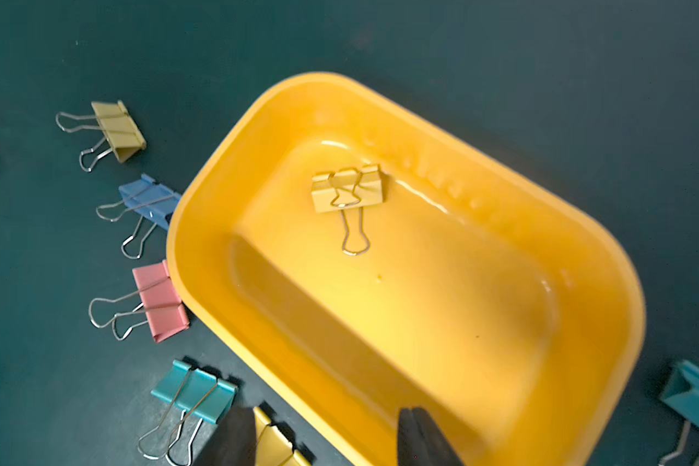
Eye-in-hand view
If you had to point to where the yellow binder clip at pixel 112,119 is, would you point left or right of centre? Left
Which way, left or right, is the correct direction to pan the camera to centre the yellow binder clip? Left
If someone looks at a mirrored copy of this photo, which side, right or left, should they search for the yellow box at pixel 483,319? Left
